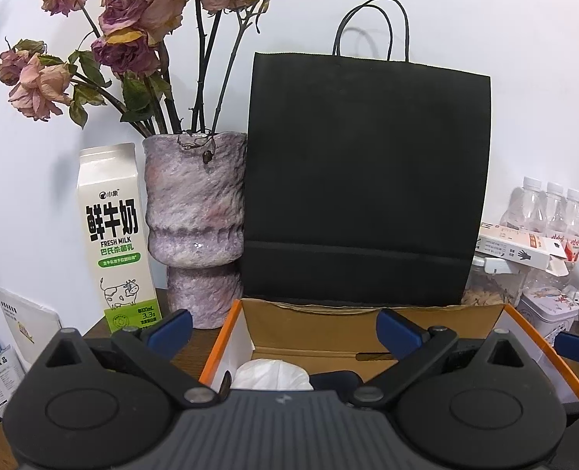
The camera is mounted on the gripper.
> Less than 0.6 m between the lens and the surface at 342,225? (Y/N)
Y
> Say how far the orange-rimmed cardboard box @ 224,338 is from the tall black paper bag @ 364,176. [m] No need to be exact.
About 0.20 m, straight-line.
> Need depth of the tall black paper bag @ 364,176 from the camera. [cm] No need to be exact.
I'd say 27 cm.
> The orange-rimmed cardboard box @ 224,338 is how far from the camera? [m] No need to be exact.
0.23 m.
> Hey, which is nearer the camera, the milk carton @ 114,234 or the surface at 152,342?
Pretty sure it's the surface at 152,342.
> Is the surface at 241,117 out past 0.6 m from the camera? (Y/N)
N
